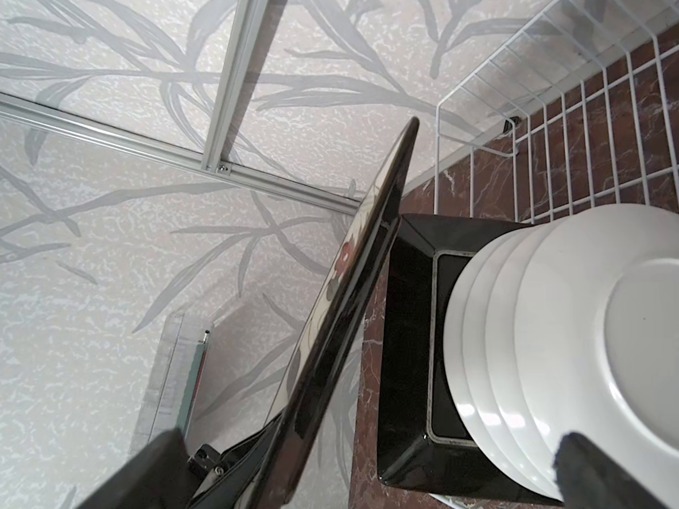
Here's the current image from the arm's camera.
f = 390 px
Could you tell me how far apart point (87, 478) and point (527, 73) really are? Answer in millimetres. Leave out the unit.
911
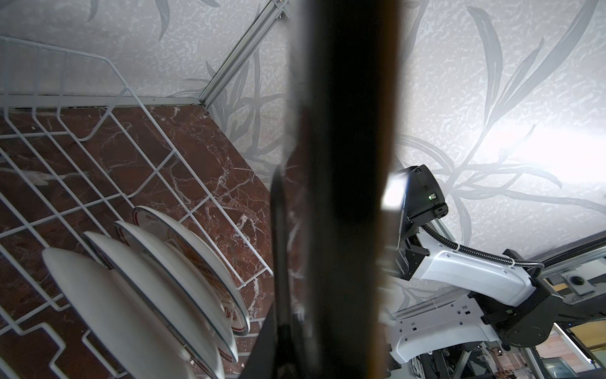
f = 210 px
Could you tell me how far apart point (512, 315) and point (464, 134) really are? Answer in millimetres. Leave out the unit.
436
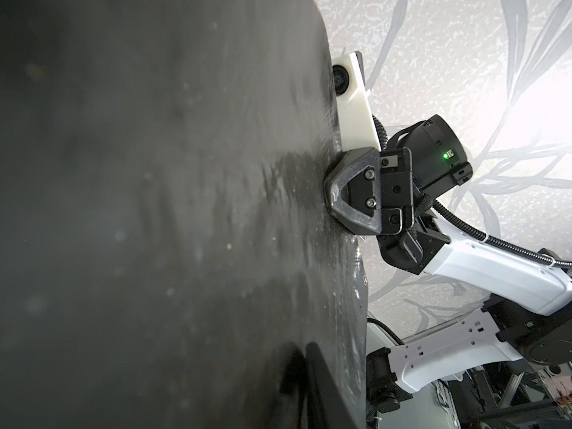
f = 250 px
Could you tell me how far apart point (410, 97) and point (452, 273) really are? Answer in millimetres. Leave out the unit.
429
